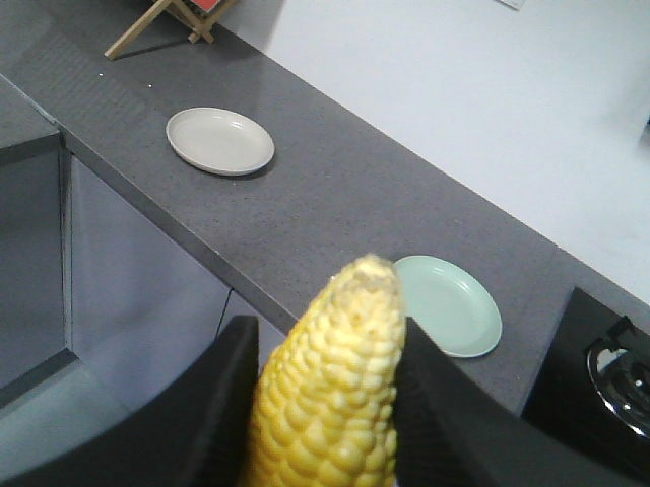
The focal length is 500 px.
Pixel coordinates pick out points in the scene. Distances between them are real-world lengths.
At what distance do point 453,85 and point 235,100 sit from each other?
0.470 meters

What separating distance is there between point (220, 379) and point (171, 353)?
3.258 ft

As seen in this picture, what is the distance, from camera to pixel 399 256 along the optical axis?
0.890 m

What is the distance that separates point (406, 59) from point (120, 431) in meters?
1.125

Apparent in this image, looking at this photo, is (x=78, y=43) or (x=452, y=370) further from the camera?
(x=78, y=43)

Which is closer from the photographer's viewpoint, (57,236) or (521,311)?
(521,311)

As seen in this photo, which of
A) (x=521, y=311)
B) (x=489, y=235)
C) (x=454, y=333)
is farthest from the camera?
(x=489, y=235)

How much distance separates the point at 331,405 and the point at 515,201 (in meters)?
1.091

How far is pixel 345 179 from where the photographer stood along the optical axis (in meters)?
1.013

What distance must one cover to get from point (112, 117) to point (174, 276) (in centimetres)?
31.6

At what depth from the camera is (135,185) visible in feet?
2.670

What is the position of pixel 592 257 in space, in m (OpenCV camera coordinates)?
(0.559, 0.057, 1.056)

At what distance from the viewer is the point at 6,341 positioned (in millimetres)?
1112

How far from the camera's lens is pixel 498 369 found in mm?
771

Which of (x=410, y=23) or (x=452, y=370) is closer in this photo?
(x=452, y=370)

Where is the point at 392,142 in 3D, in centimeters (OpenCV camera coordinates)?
(15.9, -20.7, 118.5)

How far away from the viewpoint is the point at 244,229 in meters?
0.816

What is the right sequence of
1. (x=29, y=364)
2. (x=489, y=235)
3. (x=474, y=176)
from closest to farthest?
(x=489, y=235) < (x=474, y=176) < (x=29, y=364)

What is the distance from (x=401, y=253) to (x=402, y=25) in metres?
0.511

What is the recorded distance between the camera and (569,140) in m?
0.986

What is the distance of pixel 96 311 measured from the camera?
1134 millimetres

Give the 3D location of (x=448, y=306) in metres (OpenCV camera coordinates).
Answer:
(0.203, 0.128, 0.827)

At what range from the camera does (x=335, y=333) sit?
9.9cm
